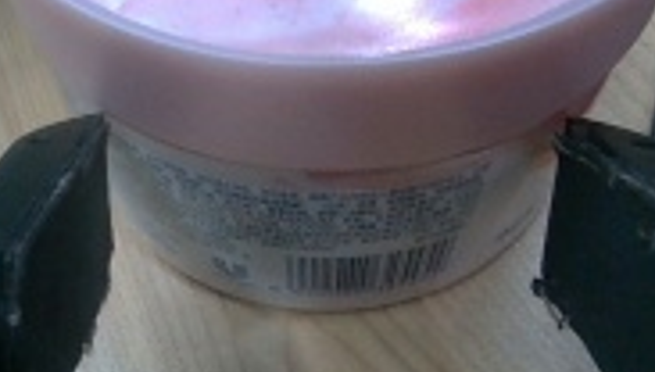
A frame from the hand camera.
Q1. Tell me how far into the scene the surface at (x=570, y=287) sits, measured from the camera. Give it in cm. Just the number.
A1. 9.7

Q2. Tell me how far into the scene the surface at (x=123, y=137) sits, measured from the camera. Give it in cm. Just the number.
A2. 8.2

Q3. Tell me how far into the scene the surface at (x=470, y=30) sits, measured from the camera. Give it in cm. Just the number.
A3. 7.9

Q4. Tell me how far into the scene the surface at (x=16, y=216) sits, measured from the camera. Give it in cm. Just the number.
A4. 6.5

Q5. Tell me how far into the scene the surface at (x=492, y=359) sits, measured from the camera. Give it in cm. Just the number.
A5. 13.1

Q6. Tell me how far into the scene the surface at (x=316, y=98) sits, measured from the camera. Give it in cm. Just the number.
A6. 6.9

